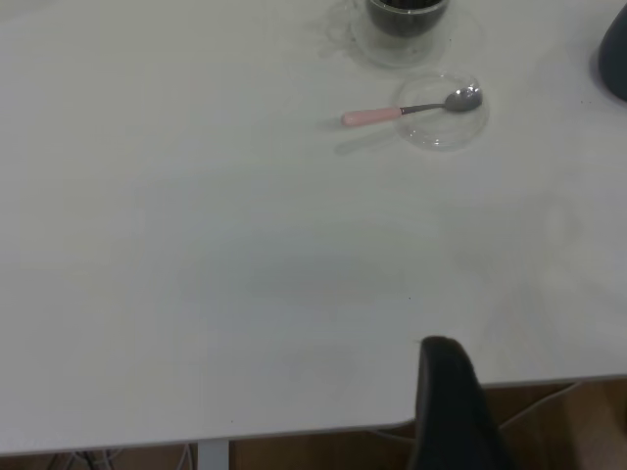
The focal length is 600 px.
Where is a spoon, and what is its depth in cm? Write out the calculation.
Location: (464, 100)
Edges: (344, 125), (481, 96)
Size in pixels = √((481 − 344)² + (125 − 96)²) = 140 px
Physical size ≈ 13.3 cm
Distance from the camera = focal length × physical size / size in pixels = 600 × 13.3 / 140 = 57.0 cm
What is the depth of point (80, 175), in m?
0.55
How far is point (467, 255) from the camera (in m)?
0.51
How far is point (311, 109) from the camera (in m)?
0.57
